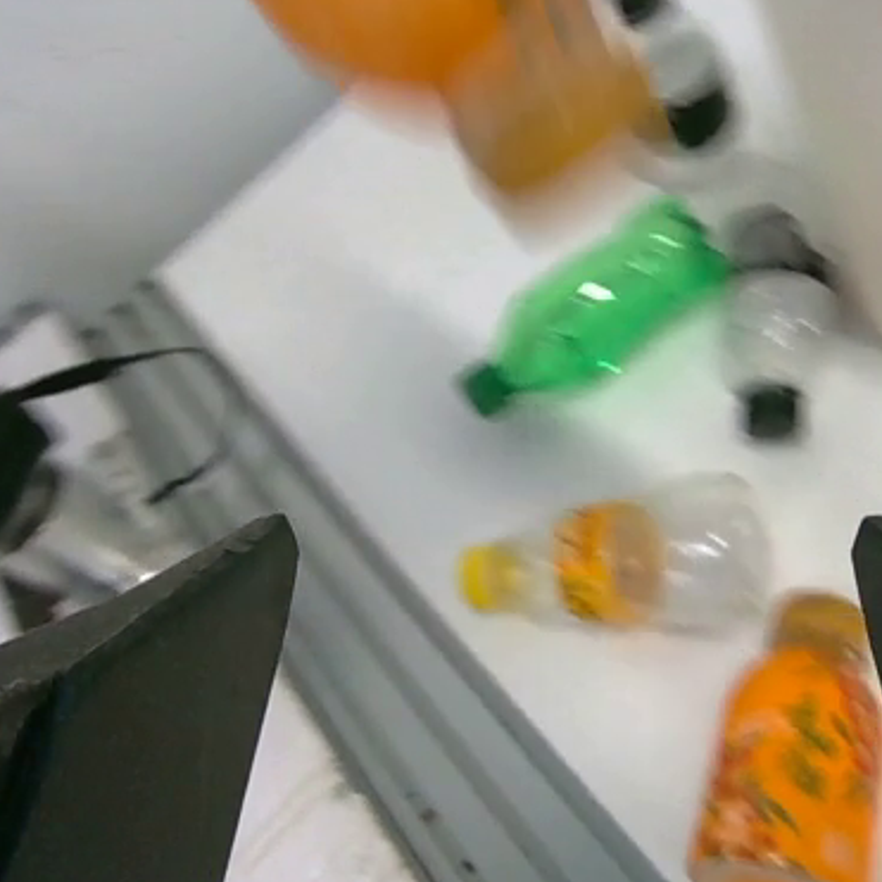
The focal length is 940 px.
Width-wise, the green bottle at (x=576, y=326) comes in at 6.3 centimeters.
The distance from the camera to the yellow cap at (x=486, y=569) is 44.2 centimeters.
The range from the camera to the green bottle at (x=576, y=326) is 50.1 centimeters.
The longest visible dimension of the green bottle at (x=576, y=326) is 15.5 centimeters.
